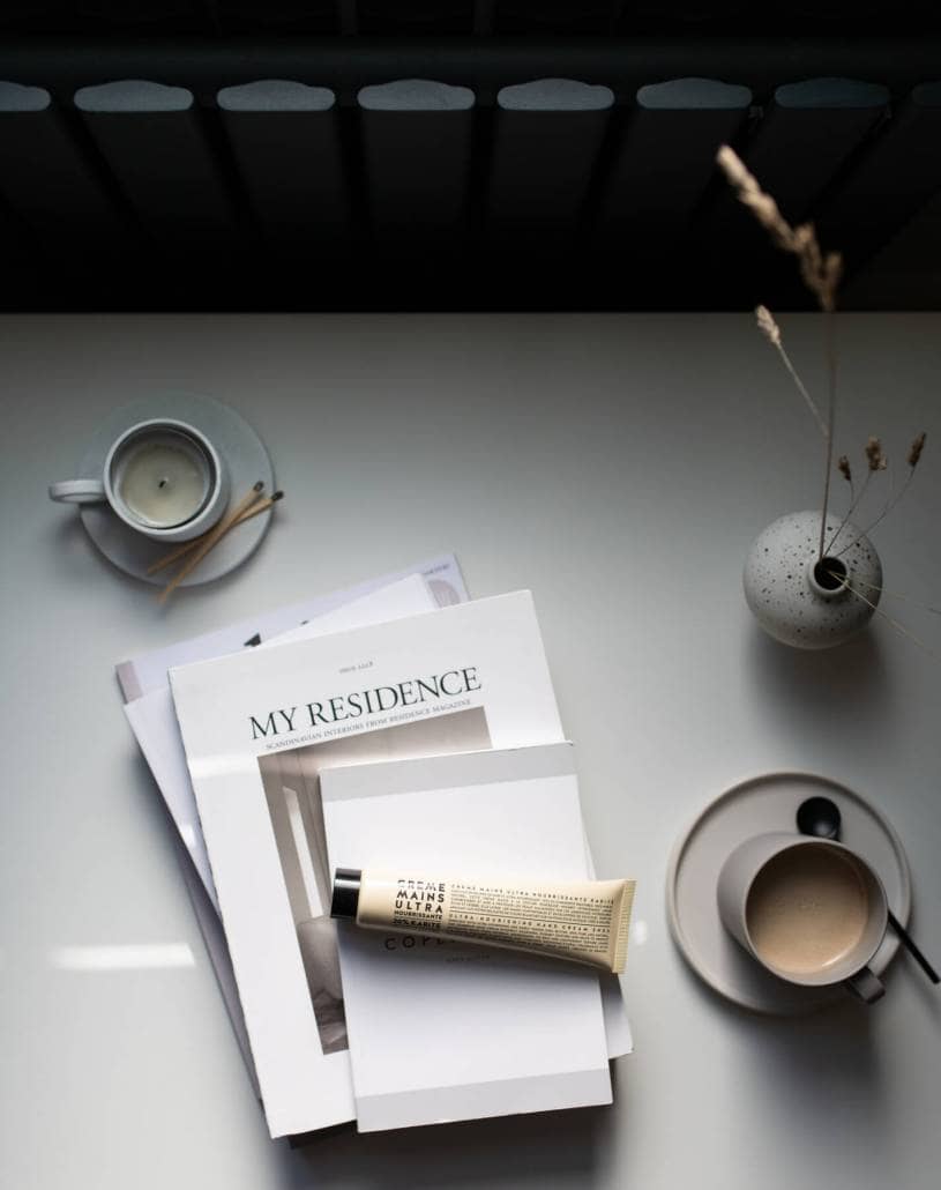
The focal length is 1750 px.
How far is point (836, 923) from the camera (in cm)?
106.8
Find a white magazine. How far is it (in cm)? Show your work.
Location: (279, 796)
Endpoints: (270, 1129), (408, 620)
Apparent span = √((408 - 270)² + (1129 - 620)²) = 527 px
Real span ≈ 32.6 cm
Depth = focal length · real span / apparent span = 1750 · 32.6 / 527 = 108.3 cm
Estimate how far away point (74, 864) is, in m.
1.098
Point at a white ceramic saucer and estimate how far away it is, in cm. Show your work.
Location: (726, 837)
Endpoints: (691, 962), (857, 794)
Apparent span = √((857 - 691)² + (962 - 794)²) = 236 px
Real span ≈ 15.0 cm
Depth = focal length · real span / apparent span = 1750 · 15.0 / 236 = 111.2 cm
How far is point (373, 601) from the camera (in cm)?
110.9
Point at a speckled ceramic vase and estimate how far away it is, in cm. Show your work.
Location: (811, 582)
Endpoints: (747, 557), (874, 603)
Apparent span = √((874 - 747)² + (603 - 557)²) = 135 px
Real span ≈ 8.2 cm
Depth = focal length · real span / apparent span = 1750 · 8.2 / 135 = 106.3 cm
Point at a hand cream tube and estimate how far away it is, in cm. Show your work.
Location: (495, 910)
Endpoints: (334, 894), (626, 927)
Apparent span = √((626 - 334)² + (927 - 894)²) = 294 px
Real span ≈ 17.6 cm
Depth = focal length · real span / apparent span = 1750 · 17.6 / 294 = 104.8 cm
